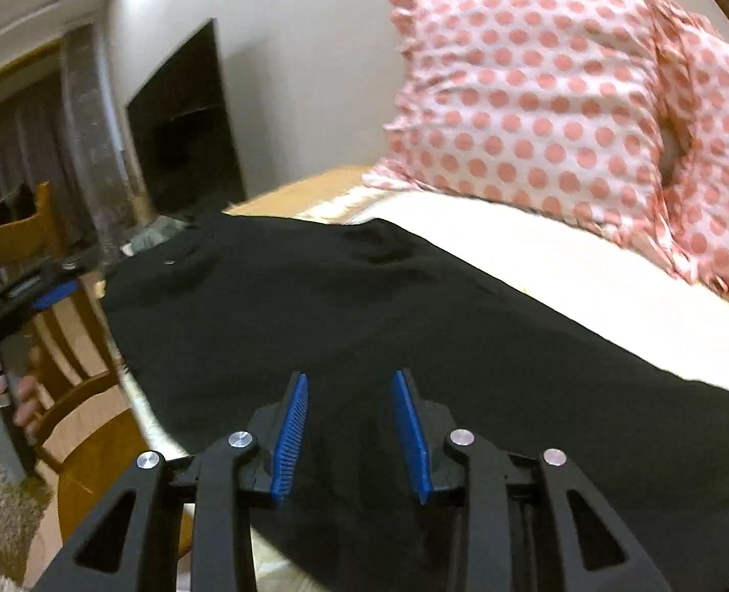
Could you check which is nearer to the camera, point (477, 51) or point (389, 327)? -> point (389, 327)
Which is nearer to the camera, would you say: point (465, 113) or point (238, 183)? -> point (465, 113)
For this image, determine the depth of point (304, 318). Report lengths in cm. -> 23.6
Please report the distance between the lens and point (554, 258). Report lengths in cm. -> 28.7
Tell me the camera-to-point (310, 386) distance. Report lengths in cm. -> 18.3
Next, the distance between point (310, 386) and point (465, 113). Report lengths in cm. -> 42.0
